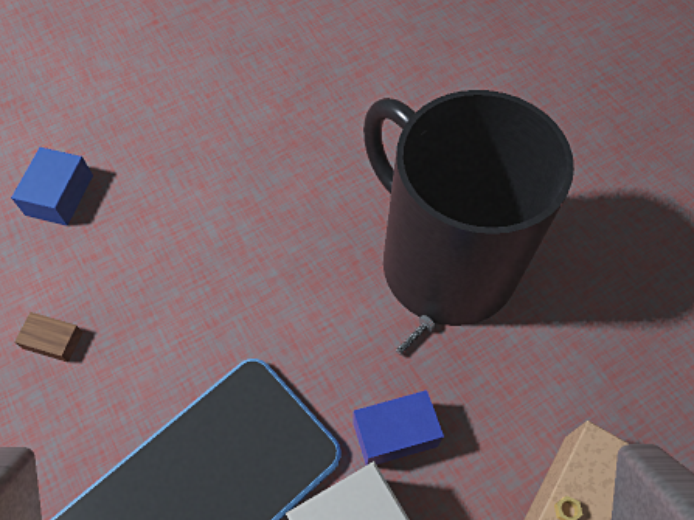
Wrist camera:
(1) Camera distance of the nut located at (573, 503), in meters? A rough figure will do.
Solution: roughly 0.29 meters
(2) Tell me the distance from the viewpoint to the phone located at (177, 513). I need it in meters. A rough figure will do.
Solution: roughly 0.31 meters
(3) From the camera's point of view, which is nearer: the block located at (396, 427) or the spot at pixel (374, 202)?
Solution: the block located at (396, 427)
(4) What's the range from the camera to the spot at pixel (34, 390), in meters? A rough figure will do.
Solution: roughly 0.35 meters
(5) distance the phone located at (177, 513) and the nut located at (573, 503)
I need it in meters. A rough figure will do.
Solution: roughly 0.18 meters
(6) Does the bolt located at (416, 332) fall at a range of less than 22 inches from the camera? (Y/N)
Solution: Y
